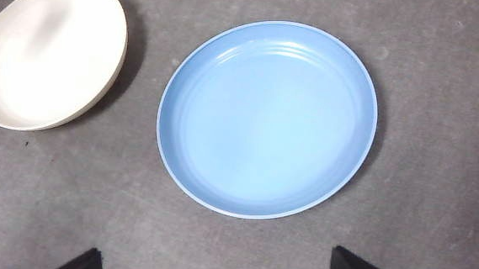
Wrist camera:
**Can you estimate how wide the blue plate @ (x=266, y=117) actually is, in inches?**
7.8 in.

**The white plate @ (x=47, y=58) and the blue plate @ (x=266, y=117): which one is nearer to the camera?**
The blue plate.

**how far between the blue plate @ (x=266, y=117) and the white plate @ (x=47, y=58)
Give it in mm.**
271 mm.

